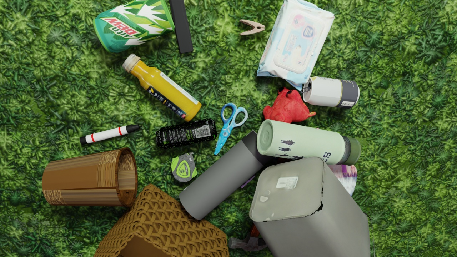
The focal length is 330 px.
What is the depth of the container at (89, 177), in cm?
73.2
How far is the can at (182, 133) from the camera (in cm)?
75.6
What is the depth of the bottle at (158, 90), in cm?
72.2
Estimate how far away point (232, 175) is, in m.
0.736
